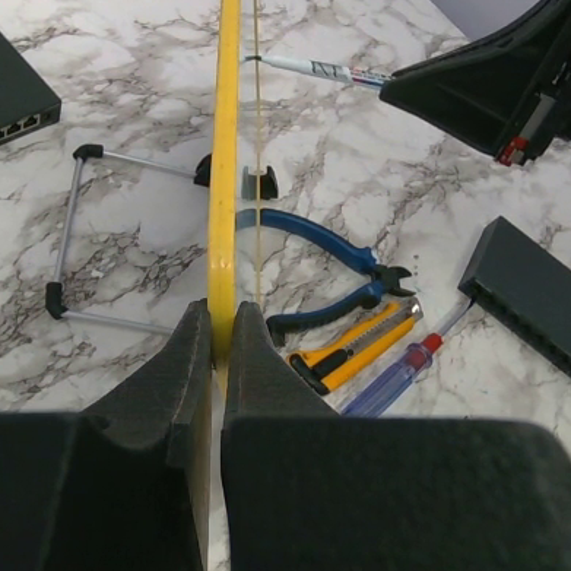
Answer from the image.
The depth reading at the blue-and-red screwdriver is 43.8 centimeters.
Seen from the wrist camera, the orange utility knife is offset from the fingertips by 6.2 centimeters right.
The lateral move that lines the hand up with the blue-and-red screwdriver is 11.1 centimeters right.
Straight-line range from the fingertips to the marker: 27.1 centimeters.
